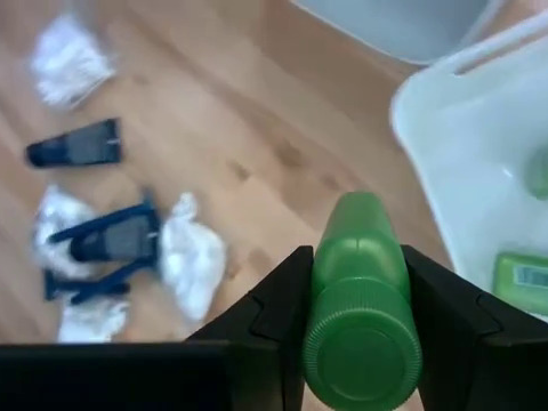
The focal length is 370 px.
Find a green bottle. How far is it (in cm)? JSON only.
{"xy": [363, 361], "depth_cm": 6.8}
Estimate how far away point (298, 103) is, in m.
0.307
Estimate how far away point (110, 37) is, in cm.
37.2
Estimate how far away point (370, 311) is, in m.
0.067
